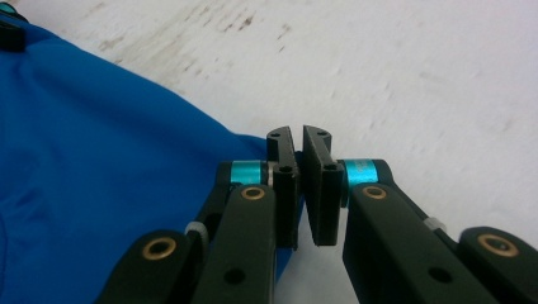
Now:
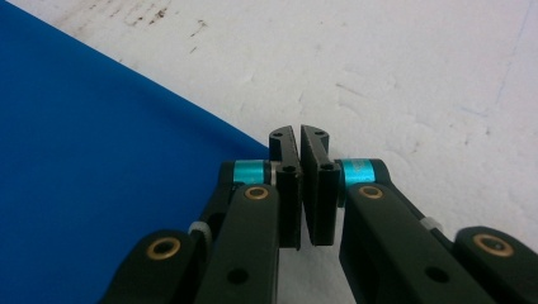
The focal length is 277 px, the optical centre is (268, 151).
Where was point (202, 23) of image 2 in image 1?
[286, 28]
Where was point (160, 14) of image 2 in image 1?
[247, 22]
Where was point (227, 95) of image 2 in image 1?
[318, 85]
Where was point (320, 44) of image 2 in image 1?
[400, 41]
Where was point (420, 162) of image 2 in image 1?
[514, 138]
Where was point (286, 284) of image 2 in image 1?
hidden
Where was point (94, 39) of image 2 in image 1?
[191, 44]
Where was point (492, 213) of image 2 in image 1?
out of view
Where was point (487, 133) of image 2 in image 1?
out of view
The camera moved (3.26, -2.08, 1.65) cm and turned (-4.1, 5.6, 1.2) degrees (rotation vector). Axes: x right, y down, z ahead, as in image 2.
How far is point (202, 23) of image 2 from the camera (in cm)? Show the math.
Match in image 1: (286, 28)
Lens distortion: small
Without the rotation = (286, 28) rotated by (4.1, -5.6, -1.2) degrees = (256, 4)
Parallax in x = 256 − 202 = 54 px
Pixels from centre = 256 − 268 = -12 px
Depth = (focal length × move right − pixels from centre × move ahead) / parallax = (277 × 3.26 − (-12) × 1.65) / 54 = (903.02 − (-19.8)) / 54 = 922.82 / 54 = 17.1 cm
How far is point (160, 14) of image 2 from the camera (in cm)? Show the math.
Match in image 1: (247, 22)
Lens distortion: small
Without the rotation = (247, 22) rotated by (4.1, -5.6, -1.2) degrees = (215, -4)
Parallax in x = 215 − 160 = 55 px
Pixels from centre = 215 − 268 = -53 px
Depth = (focal length × move right − pixels from centre × move ahead) / parallax = (277 × 3.26 − (-53) × 1.65) / 55 = (903.02 − (-87.45)) / 55 = 990.47 / 55 = 18.0 cm
